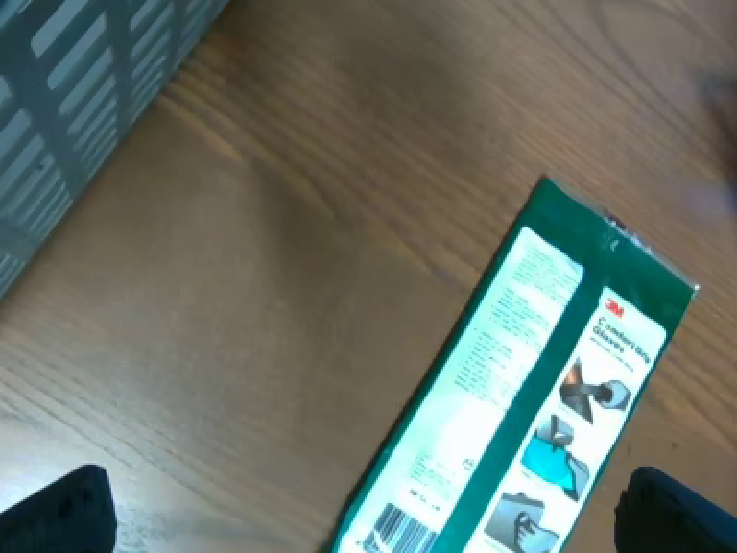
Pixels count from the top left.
Prompt: From the camera, how far is the surface at <313, 177>?
A. 57.4 centimetres B. 38.7 centimetres
Response: B. 38.7 centimetres

Prompt: Distance of the surface at <302, 398> from the lens?
A. 16.9 centimetres B. 80.6 centimetres C. 36.9 centimetres D. 176.2 centimetres
Response: C. 36.9 centimetres

Prompt: What's the camera's distance to the surface at <361, 240>?
A. 18.2 centimetres B. 39.0 centimetres C. 8.5 centimetres
Response: B. 39.0 centimetres

Prompt: Depth of the surface at <697, 18> from the viewer?
A. 48.7 centimetres B. 34.7 centimetres
Response: A. 48.7 centimetres

Prompt: what is distance of the surface at <327, 519> to the camera
A. 36.5 centimetres B. 51.6 centimetres
Response: A. 36.5 centimetres

